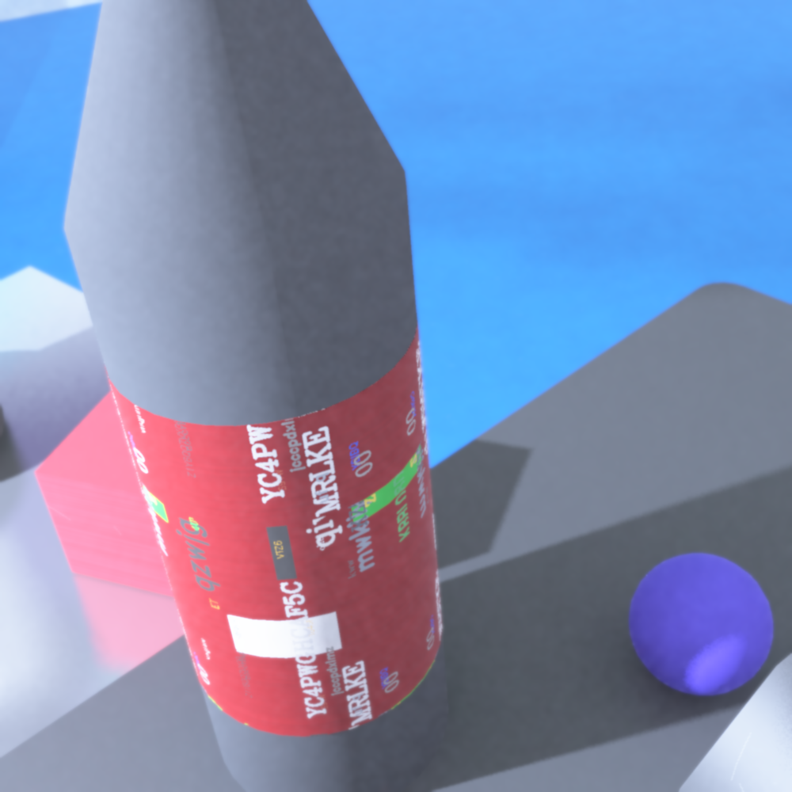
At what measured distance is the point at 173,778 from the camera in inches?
12.97

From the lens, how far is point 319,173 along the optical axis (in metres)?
0.206

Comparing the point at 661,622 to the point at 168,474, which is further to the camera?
the point at 661,622

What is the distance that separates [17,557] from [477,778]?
0.206 meters

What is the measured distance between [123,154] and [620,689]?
0.236m

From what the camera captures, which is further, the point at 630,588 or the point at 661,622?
the point at 630,588

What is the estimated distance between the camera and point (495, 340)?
1.651 meters

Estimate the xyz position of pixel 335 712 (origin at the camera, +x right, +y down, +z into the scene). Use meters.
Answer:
(-0.016, 0.086, 0.286)

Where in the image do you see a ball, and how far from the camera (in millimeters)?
(701, 624), 313 millimeters

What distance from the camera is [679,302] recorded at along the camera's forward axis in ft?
1.718

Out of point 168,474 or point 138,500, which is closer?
point 168,474

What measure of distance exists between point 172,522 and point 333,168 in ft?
0.322

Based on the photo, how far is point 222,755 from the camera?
1.082 ft

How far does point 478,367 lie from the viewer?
1597 mm

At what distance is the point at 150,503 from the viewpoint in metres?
0.261

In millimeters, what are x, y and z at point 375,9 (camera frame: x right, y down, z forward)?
(-61, -1125, 3064)

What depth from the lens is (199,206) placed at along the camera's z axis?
20.1cm

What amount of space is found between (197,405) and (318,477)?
33 mm
